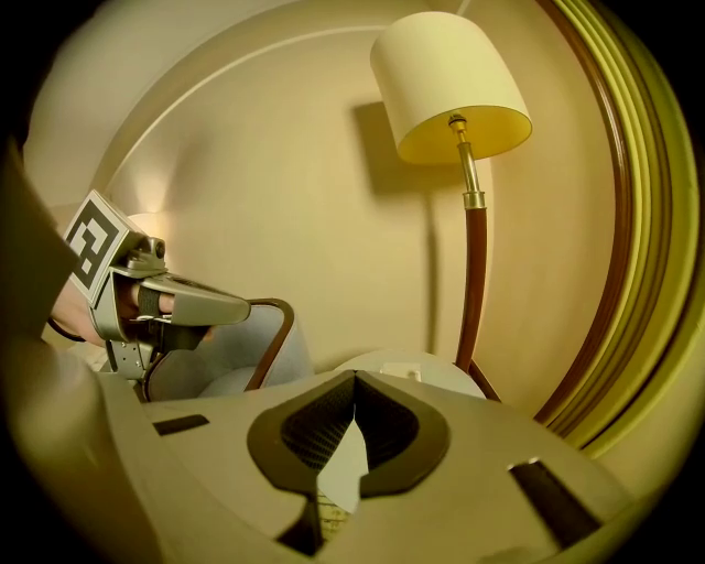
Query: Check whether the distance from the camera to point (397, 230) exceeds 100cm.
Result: No.
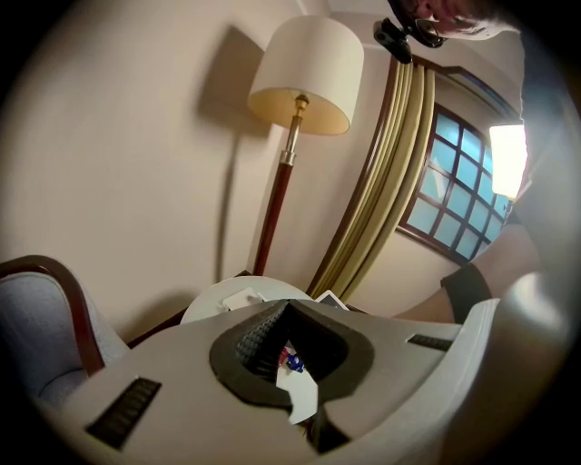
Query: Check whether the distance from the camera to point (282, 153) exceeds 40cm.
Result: Yes.
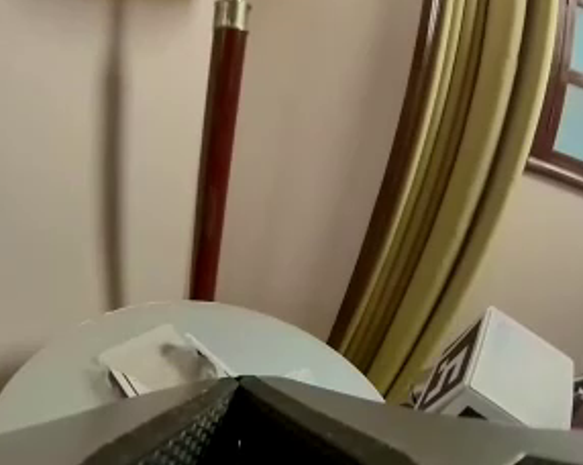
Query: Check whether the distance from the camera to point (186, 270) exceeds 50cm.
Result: Yes.
